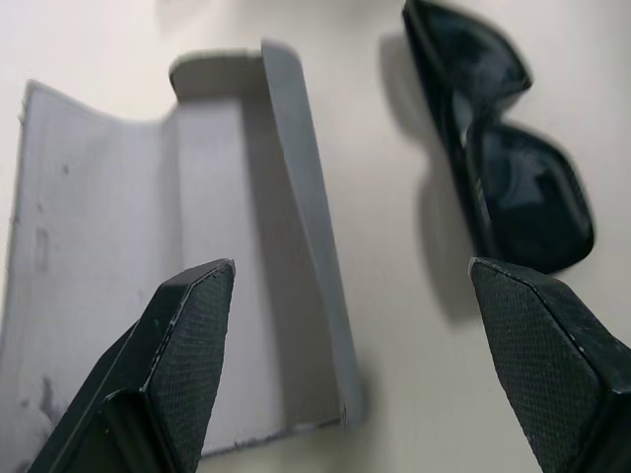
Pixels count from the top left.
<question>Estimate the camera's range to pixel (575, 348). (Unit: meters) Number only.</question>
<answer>0.062</answer>
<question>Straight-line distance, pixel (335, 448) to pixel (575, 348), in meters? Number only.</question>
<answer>0.087</answer>
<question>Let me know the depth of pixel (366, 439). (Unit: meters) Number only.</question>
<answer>0.123</answer>
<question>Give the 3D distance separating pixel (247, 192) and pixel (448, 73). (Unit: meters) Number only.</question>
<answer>0.099</answer>
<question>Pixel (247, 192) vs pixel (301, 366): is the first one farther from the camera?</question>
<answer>yep</answer>
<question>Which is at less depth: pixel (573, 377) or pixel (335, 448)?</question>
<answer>pixel (573, 377)</answer>
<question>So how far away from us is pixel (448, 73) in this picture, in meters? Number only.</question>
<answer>0.158</answer>
